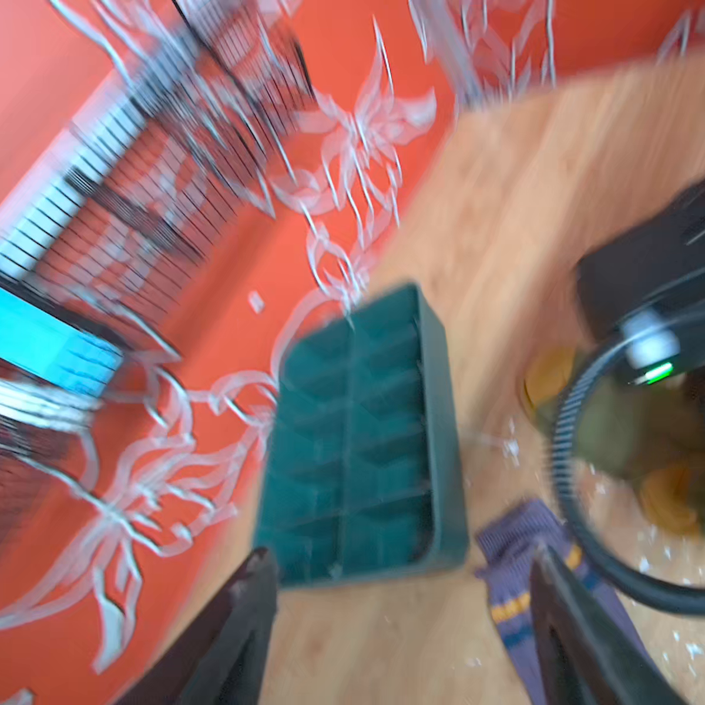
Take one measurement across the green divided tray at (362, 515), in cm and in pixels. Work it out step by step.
Physical size: about 29.8 cm
Edge pixels: (337, 320), (366, 579)
Size in pixels = sqrt((366 - 337)^2 + (579 - 320)^2) = 261 px
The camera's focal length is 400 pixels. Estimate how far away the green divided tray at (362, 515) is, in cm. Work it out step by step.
Distance = focal length * physical size / size in pixels = 400 * 29.8 / 261 = 45.7 cm
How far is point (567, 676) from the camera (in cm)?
7.7
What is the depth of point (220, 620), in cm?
7.0
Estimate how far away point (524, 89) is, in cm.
76.1
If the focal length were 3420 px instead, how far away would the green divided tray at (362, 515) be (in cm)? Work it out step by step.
Distance = focal length * physical size / size in pixels = 3420 * 29.8 / 261 = 390.5 cm
